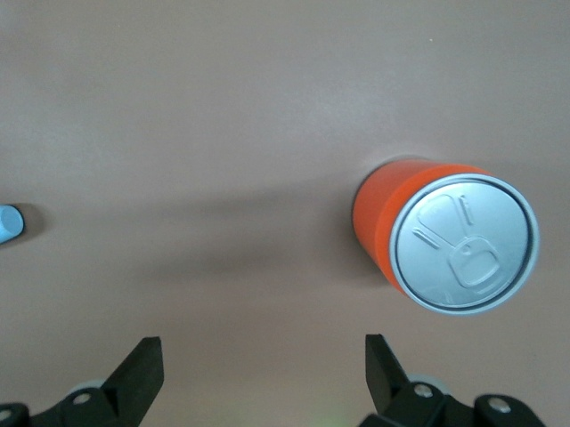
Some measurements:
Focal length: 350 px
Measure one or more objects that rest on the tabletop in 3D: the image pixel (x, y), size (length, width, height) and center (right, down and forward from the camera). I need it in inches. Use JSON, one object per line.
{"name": "orange can", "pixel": [458, 239], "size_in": [7.1, 6.2, 8.1], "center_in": [7.7, 0.6, 18.9]}

